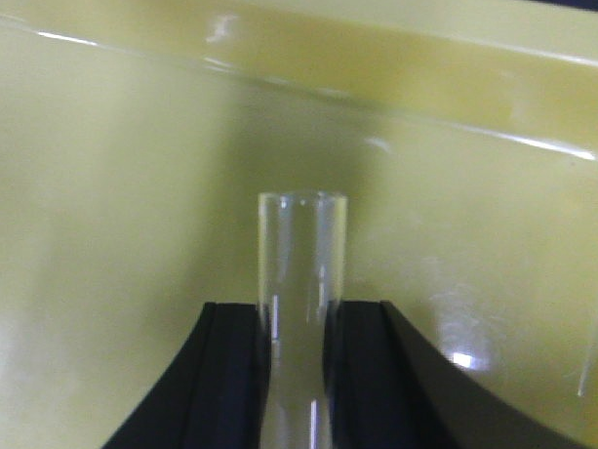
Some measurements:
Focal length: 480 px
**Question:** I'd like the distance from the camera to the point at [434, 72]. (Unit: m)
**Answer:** 0.13 m

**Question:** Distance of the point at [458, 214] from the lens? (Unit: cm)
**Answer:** 15 cm

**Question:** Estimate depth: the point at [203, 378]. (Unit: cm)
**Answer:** 9 cm

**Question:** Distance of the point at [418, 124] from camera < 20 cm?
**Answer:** Yep

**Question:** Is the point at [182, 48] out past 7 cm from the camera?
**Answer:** Yep

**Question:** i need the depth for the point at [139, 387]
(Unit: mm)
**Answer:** 155 mm

